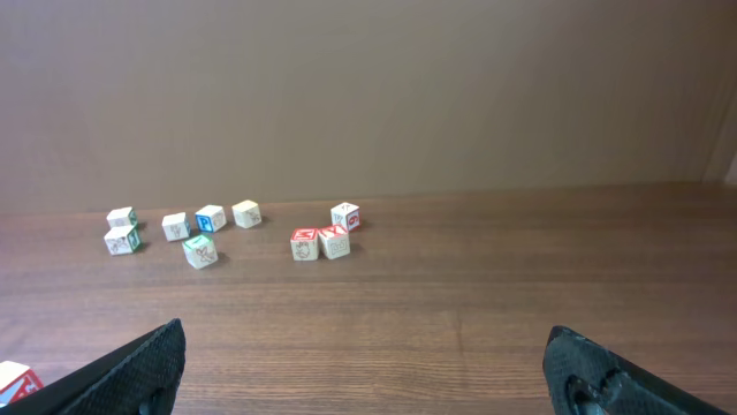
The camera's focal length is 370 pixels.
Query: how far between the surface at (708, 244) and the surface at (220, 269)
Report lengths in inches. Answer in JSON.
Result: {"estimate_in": 23.2}
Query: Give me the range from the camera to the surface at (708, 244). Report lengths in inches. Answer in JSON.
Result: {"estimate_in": 17.2}
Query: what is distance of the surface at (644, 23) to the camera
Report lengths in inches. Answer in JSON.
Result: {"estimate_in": 20.1}
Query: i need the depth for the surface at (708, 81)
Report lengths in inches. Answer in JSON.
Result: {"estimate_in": 21.3}
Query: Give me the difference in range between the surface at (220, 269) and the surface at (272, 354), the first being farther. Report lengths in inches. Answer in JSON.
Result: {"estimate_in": 5.2}
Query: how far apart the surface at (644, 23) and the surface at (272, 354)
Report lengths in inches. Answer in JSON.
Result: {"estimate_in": 24.9}
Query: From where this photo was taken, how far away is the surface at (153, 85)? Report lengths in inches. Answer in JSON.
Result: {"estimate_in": 22.4}
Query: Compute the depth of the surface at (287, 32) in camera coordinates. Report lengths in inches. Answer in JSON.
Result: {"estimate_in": 20.9}
